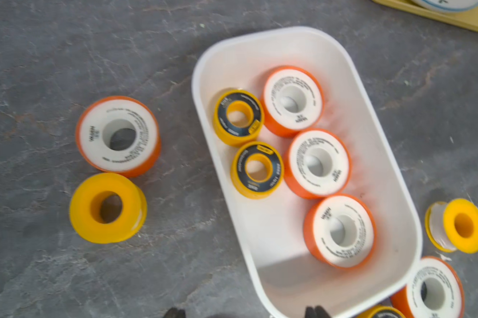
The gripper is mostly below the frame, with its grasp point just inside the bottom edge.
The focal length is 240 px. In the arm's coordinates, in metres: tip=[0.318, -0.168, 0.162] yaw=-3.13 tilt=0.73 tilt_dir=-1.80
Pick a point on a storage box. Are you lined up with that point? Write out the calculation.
Storage box: pixel (294, 283)
Going straight down, the gripper lands at: (212, 271)
Offset right in the image ≈ 0.084 m
Offset up in the image ≈ -0.012 m
Image right, in the arm's axes = (cos(yaw), sin(yaw)) = (cos(-3.13), sin(-3.13)) = (-1.000, -0.012)
Image up, in the arm's axes = (-sin(yaw), cos(yaw)) = (0.012, -1.000)
Move = offset right × image right + offset up × image up = 0.084 × (-1.000, -0.012) + (-0.012) × (0.012, -1.000) = (-0.084, 0.011) m
Target = tip + move = (0.318, -0.168) + (-0.084, 0.011) = (0.234, -0.157) m
Length of the move = √((-0.084)² + 0.011²) = 0.085 m
Lined up (within 0.02 m)? 0.085 ≥ 0.02, so no
